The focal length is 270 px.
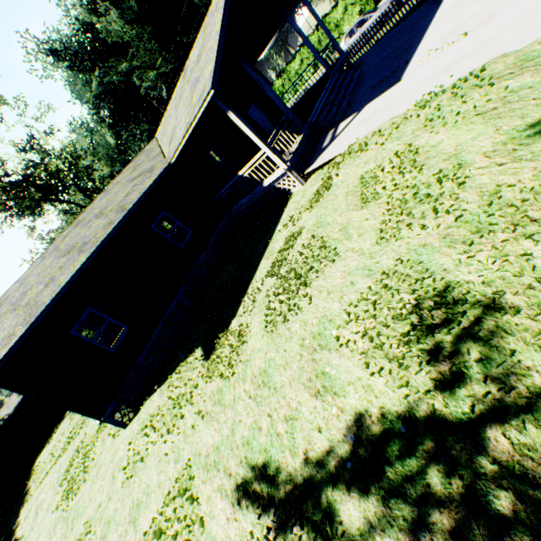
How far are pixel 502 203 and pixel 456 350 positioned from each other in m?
2.19

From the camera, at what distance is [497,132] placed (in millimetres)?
4414

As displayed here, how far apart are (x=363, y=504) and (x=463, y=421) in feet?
4.55

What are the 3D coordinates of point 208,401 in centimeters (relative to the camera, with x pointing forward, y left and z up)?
(628, 144, -305)

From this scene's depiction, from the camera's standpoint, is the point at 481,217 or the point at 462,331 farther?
the point at 481,217

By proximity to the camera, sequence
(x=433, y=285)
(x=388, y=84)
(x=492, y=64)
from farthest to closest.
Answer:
(x=388, y=84)
(x=492, y=64)
(x=433, y=285)

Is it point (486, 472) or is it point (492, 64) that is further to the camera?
point (492, 64)

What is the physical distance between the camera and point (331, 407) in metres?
3.84

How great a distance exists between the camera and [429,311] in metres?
3.51

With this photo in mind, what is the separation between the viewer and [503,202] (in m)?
3.69

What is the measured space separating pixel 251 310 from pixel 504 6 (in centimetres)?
1078

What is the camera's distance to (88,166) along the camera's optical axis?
3306cm

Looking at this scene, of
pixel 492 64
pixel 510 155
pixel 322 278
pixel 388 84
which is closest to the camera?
pixel 510 155

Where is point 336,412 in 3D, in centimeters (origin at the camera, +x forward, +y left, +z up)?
(374, -92, -196)

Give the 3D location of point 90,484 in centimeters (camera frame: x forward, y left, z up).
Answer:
(948, 630, -751)

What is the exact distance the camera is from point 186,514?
466 centimetres

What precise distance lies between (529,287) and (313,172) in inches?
349

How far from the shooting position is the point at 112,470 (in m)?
8.22

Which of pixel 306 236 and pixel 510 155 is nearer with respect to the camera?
pixel 510 155

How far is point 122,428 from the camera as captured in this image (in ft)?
31.9

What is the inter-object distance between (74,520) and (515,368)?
12.6 meters

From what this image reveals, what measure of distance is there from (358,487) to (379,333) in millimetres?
1854

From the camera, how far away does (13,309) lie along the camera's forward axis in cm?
974
